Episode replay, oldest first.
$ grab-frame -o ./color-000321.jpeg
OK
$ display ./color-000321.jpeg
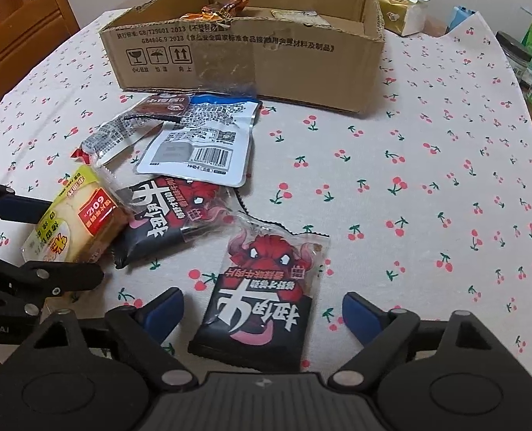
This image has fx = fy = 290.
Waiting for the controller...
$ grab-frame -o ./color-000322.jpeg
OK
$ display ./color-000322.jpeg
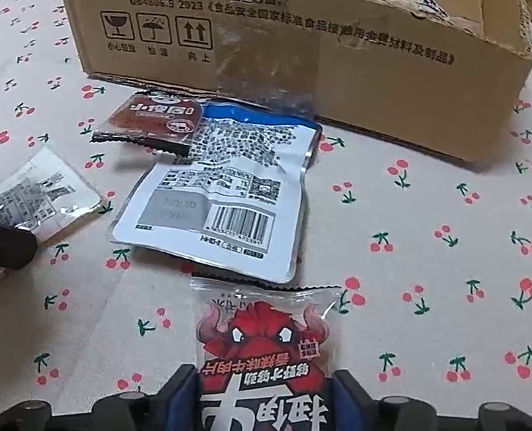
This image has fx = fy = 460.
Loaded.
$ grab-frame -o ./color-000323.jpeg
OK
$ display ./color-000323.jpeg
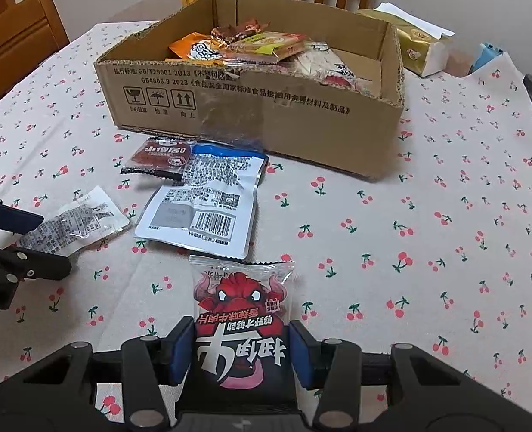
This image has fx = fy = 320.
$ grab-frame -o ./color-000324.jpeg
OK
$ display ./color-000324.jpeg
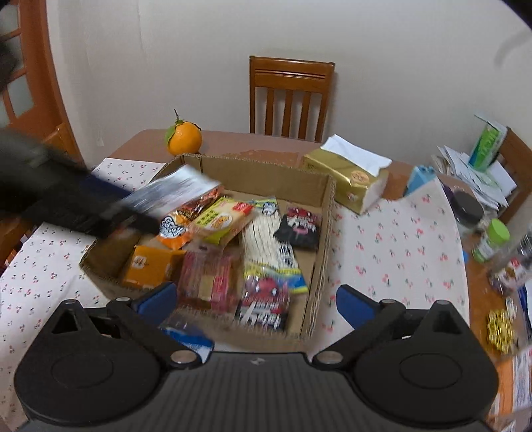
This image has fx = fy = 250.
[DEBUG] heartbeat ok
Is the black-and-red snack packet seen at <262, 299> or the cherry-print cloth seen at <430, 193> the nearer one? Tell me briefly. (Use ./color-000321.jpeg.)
The black-and-red snack packet.
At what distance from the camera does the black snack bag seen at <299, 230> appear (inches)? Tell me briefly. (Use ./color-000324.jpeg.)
Maybe 12.5 in.
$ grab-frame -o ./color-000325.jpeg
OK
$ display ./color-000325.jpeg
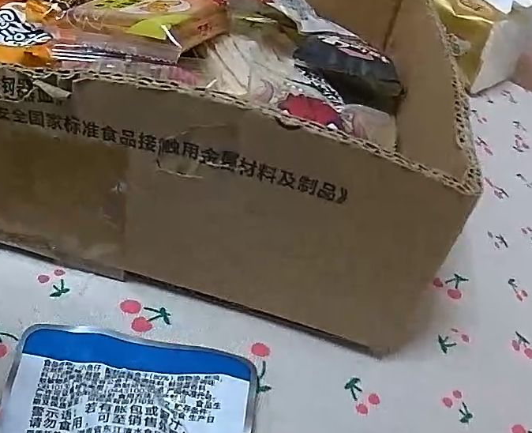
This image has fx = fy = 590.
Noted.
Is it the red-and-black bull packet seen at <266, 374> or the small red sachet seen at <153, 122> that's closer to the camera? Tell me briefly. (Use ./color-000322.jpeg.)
The red-and-black bull packet.
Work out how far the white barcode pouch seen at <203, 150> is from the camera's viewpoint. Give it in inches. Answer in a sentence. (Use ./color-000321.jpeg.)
The white barcode pouch seen at <203, 150> sits about 7.7 in away.
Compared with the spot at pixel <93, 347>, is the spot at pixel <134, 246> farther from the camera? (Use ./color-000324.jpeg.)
yes
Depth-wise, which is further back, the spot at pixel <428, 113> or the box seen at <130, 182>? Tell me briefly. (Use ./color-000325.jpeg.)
I think the spot at pixel <428, 113>.
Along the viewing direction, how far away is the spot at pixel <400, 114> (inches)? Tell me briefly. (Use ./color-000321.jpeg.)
The depth is 9.6 in.
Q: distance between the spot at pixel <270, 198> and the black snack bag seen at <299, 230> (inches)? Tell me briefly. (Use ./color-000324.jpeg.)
Approximately 4.0 in.
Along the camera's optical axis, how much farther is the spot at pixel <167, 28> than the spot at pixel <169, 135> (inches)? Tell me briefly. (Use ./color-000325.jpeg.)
The spot at pixel <167, 28> is 3.6 in farther back.
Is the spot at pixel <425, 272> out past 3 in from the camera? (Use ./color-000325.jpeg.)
yes
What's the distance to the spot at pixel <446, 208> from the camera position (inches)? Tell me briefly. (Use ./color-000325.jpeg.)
Estimated at 6.3 in.
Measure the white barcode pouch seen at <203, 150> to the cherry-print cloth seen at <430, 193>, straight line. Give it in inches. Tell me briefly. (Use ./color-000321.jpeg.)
That's roughly 6.7 in.
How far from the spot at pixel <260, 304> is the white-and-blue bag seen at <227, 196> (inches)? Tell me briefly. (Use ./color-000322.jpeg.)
I get 2.4 in.
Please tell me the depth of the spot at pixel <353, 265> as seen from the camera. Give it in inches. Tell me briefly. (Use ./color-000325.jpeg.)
It's 7.0 in away.
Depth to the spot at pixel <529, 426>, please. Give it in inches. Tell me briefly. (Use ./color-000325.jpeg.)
Approximately 7.9 in.
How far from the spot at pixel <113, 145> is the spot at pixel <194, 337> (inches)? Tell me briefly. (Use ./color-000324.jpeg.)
Looks like 73.9 in.
